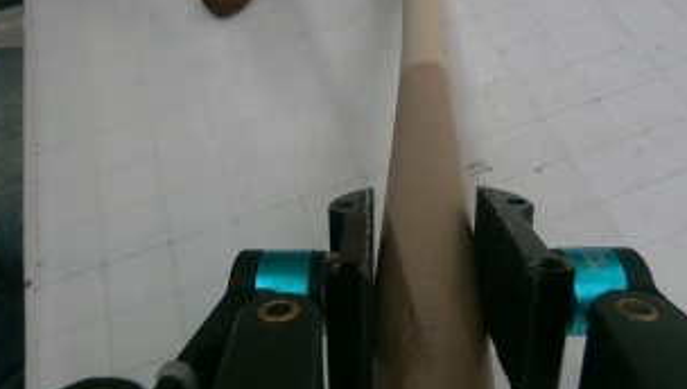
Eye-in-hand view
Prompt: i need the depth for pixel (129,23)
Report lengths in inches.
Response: Looks like 9.3in.

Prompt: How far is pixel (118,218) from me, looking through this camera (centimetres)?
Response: I'd say 18.3cm.

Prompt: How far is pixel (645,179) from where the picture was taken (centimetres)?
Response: Its depth is about 16.4cm.

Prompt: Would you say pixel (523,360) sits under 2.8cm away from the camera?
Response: no

